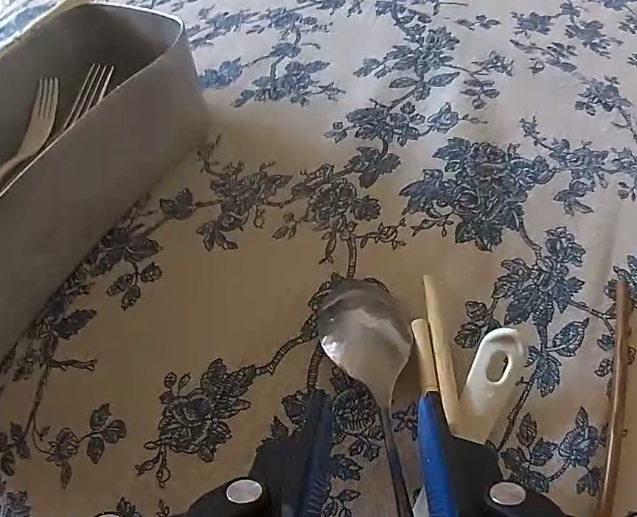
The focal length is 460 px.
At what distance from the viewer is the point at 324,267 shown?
0.165 metres

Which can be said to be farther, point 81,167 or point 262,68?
point 262,68

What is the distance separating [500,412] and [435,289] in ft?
0.161

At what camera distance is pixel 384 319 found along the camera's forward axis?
5.80 inches

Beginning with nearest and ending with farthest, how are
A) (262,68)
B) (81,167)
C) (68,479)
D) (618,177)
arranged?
(68,479)
(81,167)
(618,177)
(262,68)

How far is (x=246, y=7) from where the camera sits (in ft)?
0.922

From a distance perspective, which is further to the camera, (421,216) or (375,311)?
(421,216)

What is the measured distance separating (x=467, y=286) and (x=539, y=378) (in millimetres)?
42

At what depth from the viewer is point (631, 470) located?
11.5cm

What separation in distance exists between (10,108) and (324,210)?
0.653 ft

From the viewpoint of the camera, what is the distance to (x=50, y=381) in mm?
148

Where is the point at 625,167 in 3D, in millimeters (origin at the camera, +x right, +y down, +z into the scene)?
(150, -49, 186)

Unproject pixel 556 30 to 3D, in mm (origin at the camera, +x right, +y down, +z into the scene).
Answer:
(159, -164, 256)

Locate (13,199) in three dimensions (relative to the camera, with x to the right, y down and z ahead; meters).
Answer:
(-0.107, -0.022, 0.131)

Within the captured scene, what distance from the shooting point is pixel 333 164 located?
0.623 ft

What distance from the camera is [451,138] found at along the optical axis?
7.67 inches

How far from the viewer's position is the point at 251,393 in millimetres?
142

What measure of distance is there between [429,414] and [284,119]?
0.156 m

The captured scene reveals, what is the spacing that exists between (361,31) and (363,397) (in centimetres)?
21.5

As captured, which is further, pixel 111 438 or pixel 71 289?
pixel 71 289

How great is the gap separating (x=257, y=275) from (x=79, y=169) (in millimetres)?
80

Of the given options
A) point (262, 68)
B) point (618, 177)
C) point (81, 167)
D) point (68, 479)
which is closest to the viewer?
point (68, 479)

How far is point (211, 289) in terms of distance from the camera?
16.4 centimetres
